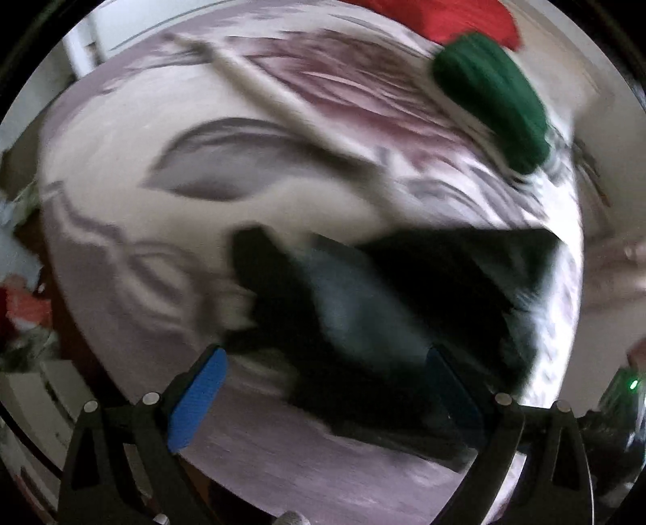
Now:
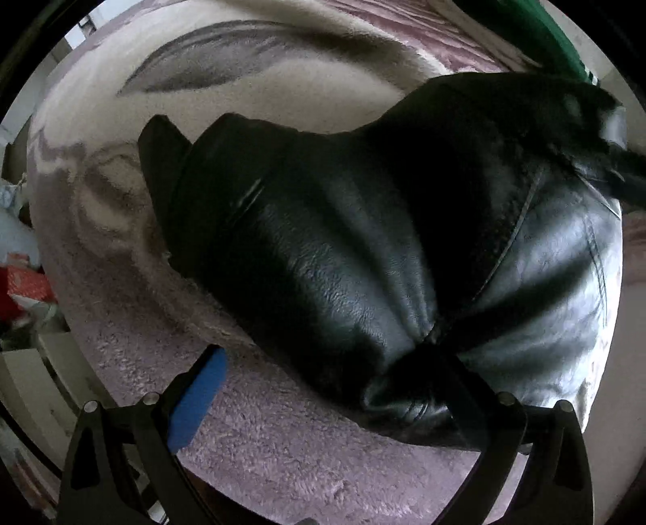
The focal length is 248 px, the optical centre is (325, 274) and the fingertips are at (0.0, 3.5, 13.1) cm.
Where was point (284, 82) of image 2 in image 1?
[289, 203]
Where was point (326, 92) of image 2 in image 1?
[323, 215]
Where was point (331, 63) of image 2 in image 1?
[326, 183]
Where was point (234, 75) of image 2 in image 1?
[248, 190]
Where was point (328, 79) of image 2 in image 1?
[324, 202]
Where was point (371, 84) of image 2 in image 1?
[357, 205]
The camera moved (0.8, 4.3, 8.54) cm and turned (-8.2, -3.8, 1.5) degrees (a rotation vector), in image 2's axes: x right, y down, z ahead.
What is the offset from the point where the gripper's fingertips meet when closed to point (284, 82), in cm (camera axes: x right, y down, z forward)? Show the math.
In image 1: (289, 203)
Lens distortion: too large to triangulate
Depth ≈ 14.5 cm
Right of the camera ≈ -3.2 cm
Down from the camera ≈ -14.7 cm
Offset = (right, down, depth) - fingertips = (-3.2, -14.7, 14.5) - (0.0, 3.5, 13.1) = (-3.2, -18.2, 1.4) cm
Between the fingers? no
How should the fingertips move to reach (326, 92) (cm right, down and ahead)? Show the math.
In image 1: (323, 215)
Lens distortion: too large to triangulate
Depth ≈ 14.7 cm
Right of the camera ≈ 0.1 cm
Down from the camera ≈ -13.4 cm
Offset = (right, down, depth) - fingertips = (0.1, -13.4, 14.7) - (0.0, 3.5, 13.1) = (0.1, -16.9, 1.6) cm
Between the fingers? no
